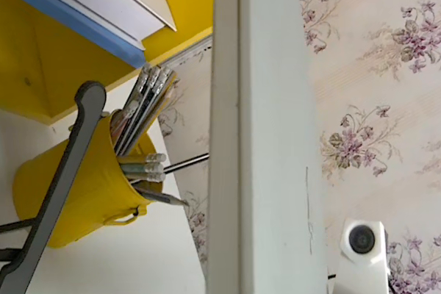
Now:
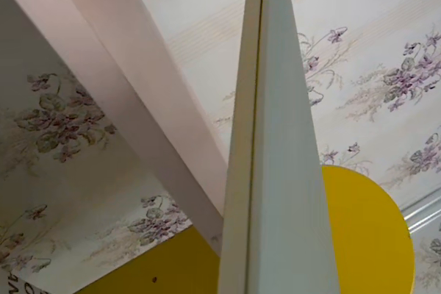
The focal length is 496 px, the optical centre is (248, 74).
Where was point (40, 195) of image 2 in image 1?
out of view
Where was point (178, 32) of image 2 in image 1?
out of view
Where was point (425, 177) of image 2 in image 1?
out of view
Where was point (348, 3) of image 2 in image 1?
out of view
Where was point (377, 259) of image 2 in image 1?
out of view
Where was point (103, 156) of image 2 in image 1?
out of view
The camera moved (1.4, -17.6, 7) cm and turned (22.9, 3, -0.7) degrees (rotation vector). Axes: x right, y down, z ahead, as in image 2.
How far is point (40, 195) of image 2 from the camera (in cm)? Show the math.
In image 1: out of view, so can't triangulate
Depth ~ 54.3 cm
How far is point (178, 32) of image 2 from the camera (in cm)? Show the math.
In image 1: out of view, so can't triangulate
Depth ~ 49.0 cm
